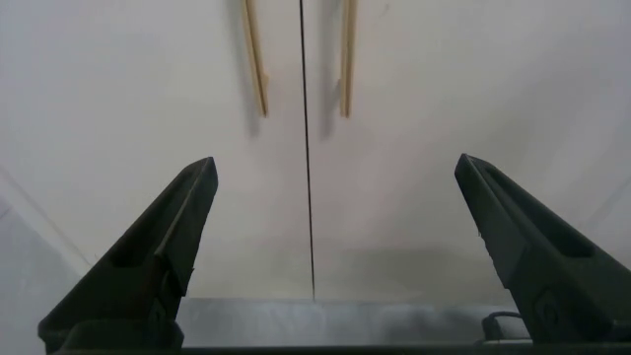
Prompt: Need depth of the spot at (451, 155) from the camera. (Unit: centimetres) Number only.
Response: 38.1

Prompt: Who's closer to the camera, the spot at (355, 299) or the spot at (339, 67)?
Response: spot at (339, 67)

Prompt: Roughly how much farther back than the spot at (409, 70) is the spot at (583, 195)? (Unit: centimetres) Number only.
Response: 12.2

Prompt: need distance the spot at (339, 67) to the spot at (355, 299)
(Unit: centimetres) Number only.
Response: 48.8

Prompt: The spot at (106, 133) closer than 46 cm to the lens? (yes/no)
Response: yes

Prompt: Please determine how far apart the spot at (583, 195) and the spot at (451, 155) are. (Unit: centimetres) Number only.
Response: 21.2

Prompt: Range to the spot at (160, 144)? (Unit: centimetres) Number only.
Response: 37.2

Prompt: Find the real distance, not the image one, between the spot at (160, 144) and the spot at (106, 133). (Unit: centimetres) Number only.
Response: 5.8

